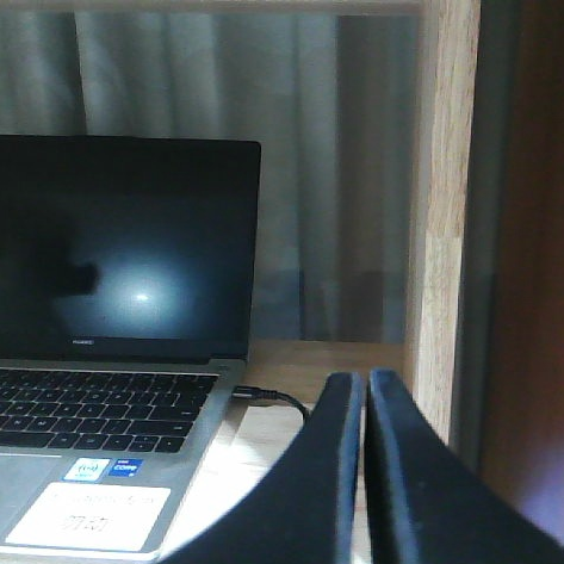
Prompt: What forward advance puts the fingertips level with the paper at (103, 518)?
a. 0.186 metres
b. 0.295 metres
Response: a

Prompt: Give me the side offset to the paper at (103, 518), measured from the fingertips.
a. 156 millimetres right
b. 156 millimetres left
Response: b

